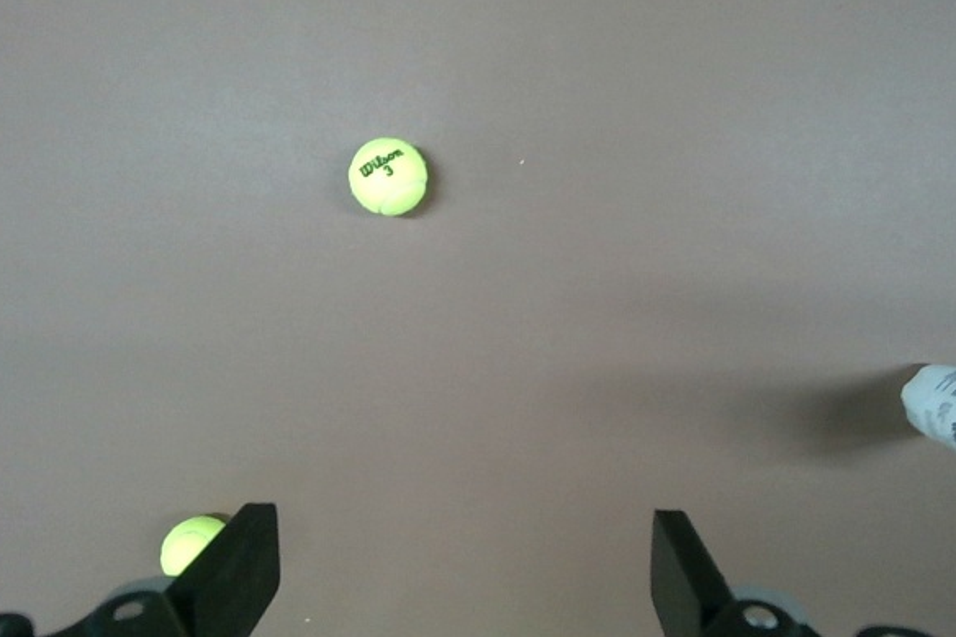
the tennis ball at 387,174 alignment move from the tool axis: Left: 9.2 centimeters; up: 14.0 centimeters.
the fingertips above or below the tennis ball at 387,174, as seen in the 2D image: Below.
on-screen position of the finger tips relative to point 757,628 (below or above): Above.
